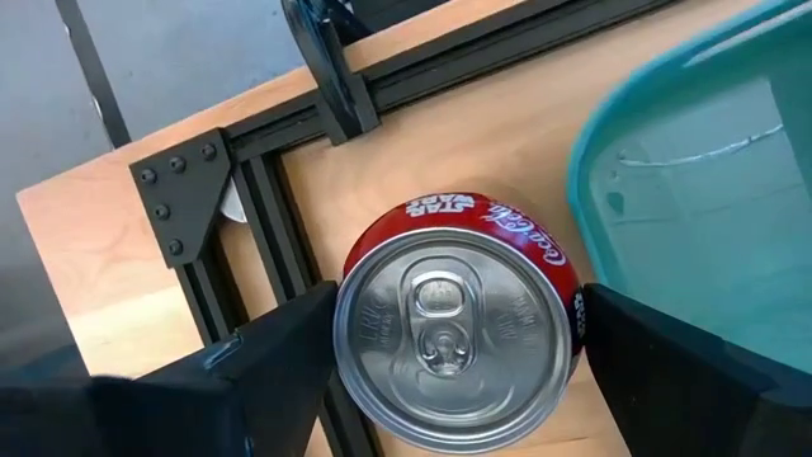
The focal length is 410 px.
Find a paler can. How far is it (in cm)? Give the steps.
Position in the image: (458, 330)
Edge pixels: (344, 278), (573, 369)
Size in the image = √((573 − 344)² + (369 − 278)²) = 246 px
Actual size ≈ 5.6 cm
Distance from the camera = focal length × actual size ÷ size in the image = 410 × 5.6 ÷ 246 = 9.3 cm
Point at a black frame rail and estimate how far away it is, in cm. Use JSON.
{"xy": [182, 177], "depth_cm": 20.2}
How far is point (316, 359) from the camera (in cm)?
8.9
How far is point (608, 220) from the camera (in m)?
0.185
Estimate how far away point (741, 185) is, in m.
0.172
